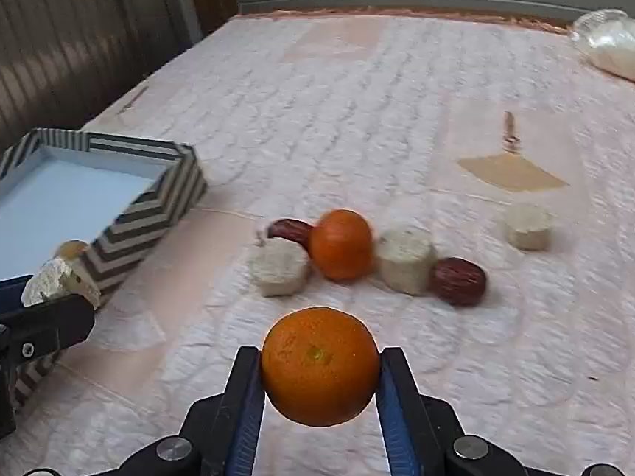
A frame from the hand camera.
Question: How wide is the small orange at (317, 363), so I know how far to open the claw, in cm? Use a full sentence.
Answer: The small orange at (317, 363) measures 3.0 cm across.

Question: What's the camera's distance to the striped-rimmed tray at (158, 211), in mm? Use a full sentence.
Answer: The striped-rimmed tray at (158, 211) is at a depth of 267 mm.

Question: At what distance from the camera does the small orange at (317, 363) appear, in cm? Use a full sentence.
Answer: The small orange at (317, 363) lies at roughly 10.8 cm from the camera.

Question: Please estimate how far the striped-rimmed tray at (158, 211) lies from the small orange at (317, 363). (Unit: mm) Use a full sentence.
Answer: Measured in 3D, the distance from the striped-rimmed tray at (158, 211) to the small orange at (317, 363) is 192 mm.

